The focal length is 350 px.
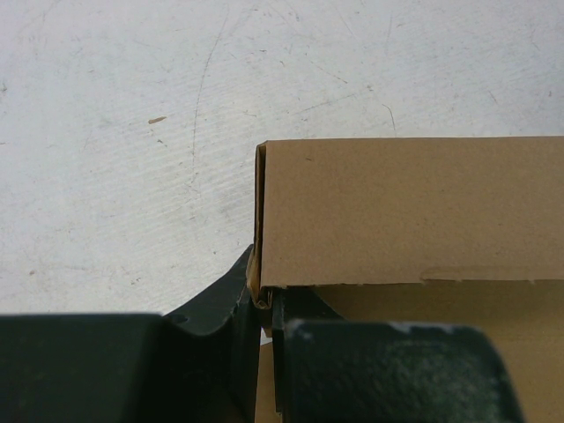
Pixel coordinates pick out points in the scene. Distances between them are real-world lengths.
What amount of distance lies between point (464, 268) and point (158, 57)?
250 mm

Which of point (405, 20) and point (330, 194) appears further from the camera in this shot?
point (405, 20)

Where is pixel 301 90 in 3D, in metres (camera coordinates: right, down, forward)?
(0.015, -0.085, 0.236)

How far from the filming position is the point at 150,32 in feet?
0.85

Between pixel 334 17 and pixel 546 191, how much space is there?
0.21 meters

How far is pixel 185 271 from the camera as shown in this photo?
203 mm

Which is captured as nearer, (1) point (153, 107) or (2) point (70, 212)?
(2) point (70, 212)

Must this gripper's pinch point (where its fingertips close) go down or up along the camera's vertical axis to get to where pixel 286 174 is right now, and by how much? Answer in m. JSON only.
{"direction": "up", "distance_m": 0.029}

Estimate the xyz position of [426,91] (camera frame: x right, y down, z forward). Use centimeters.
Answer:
(9.7, -8.3, 22.9)

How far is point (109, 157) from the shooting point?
0.23 metres

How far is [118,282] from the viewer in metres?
0.20

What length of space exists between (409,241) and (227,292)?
51mm

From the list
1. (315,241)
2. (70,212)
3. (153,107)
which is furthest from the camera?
(153,107)

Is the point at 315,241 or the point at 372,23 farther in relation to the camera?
the point at 372,23

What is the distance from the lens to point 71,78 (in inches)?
9.90

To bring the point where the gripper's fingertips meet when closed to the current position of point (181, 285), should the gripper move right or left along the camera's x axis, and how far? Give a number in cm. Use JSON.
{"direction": "left", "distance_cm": 5.2}

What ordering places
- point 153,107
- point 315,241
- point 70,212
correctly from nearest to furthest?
1. point 315,241
2. point 70,212
3. point 153,107

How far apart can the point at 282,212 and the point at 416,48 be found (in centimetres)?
20.6

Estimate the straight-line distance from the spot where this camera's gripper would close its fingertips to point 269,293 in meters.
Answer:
0.06

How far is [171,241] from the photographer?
0.21 meters

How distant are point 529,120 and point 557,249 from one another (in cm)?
16.8

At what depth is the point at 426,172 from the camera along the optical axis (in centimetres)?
10.3

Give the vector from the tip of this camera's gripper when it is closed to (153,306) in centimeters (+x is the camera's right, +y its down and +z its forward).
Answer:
(-6.8, 3.5, 4.9)

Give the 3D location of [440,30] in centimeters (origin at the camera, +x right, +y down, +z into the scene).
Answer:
(11.4, -13.1, 24.3)

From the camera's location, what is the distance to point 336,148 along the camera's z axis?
108mm

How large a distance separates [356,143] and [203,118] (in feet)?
0.50

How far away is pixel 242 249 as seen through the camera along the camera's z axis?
8.06 inches
